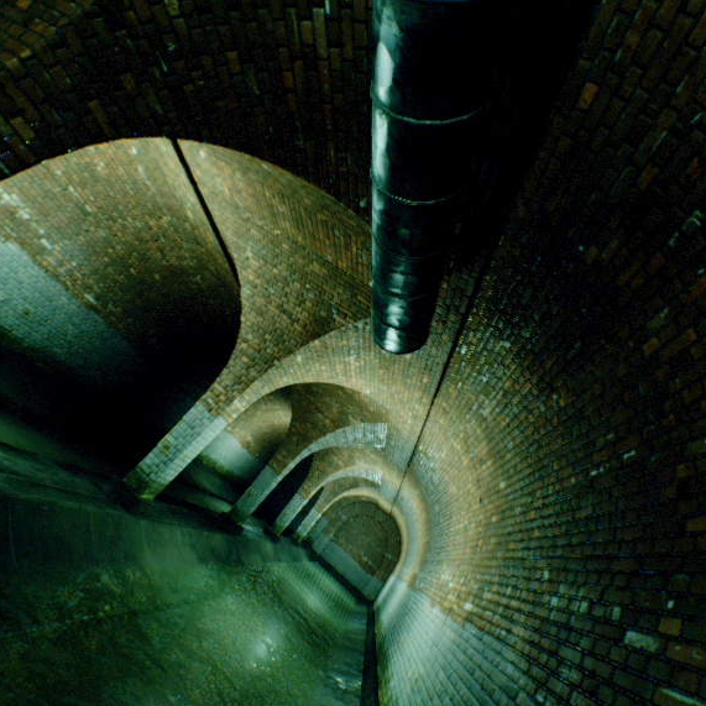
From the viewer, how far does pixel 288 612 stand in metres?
9.97

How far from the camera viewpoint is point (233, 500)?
19.8 metres

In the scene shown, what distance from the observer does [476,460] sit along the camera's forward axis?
6.18 metres

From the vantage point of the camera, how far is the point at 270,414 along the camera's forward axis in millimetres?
19271

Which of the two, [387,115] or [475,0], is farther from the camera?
[387,115]

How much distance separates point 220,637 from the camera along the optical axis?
19.6 ft

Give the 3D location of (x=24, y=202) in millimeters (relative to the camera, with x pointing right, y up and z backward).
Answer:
(-5822, 2676, -7157)

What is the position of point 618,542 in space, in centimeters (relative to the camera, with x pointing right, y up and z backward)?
(162, -115, -237)

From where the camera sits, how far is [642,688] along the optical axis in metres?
1.68

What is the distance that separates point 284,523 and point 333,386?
7.65 meters

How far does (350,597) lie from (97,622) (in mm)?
19789

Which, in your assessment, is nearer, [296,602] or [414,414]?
[414,414]

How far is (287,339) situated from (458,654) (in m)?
4.83

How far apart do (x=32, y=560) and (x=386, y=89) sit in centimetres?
500

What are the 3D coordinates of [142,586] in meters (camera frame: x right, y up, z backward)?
(-2.72, -3.02, -5.18)

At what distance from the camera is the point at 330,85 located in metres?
3.05

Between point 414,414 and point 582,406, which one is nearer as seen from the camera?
point 582,406

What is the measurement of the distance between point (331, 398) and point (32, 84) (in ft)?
29.0

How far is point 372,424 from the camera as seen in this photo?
10.3 metres

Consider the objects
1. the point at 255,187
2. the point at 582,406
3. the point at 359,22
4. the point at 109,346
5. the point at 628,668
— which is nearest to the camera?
the point at 628,668

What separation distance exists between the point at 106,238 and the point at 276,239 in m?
4.69

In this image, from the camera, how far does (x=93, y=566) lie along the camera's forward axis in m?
4.61

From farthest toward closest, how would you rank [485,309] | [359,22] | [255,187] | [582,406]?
[255,187] > [485,309] > [582,406] > [359,22]
